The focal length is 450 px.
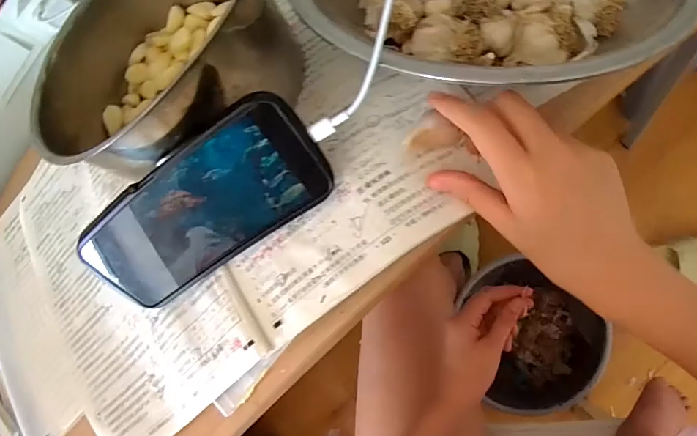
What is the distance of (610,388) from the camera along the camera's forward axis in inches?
30.95

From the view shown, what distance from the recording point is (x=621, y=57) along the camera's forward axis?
190mm

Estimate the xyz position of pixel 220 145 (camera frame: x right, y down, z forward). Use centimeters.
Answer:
(-7.1, -4.1, 23.9)

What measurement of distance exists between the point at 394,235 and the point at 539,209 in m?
0.086

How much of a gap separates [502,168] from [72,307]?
1.191ft

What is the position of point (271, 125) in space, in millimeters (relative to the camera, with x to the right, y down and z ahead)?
(-43, -50, 239)

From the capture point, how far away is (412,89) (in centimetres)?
30.1

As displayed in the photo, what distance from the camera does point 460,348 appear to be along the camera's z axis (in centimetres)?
40.3

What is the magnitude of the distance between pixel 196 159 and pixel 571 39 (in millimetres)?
236

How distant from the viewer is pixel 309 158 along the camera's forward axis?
10.09 inches

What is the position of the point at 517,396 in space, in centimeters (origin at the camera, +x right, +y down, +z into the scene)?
(29.7, 31.6, 71.6)

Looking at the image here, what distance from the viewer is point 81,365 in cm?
32.5

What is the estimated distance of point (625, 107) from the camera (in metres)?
0.912

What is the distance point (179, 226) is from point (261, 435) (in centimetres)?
88.3

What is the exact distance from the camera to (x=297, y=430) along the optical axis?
1.051m

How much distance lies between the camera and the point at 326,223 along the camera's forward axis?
0.909ft
